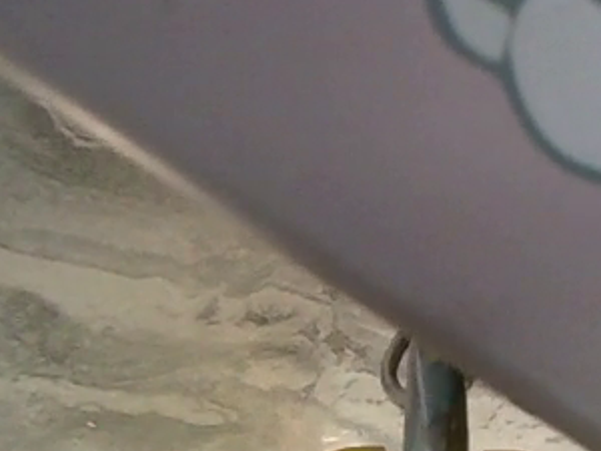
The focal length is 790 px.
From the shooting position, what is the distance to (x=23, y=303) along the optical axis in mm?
102

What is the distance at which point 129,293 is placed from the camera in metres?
0.10

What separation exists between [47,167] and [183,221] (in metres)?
0.02

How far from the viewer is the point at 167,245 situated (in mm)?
105

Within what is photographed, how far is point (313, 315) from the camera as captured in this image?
0.367 ft

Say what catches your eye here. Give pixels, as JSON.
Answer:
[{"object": "padlock", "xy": [435, 437]}]

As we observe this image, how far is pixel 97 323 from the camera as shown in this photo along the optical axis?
4.12 inches

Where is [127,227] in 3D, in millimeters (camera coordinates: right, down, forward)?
(-21, 0, 103)

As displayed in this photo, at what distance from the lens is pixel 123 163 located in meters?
0.10

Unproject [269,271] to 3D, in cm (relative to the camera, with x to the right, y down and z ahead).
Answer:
(-0.4, 0.6, 10.9)

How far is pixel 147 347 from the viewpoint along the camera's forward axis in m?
0.11

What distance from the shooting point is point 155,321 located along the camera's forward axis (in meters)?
0.11
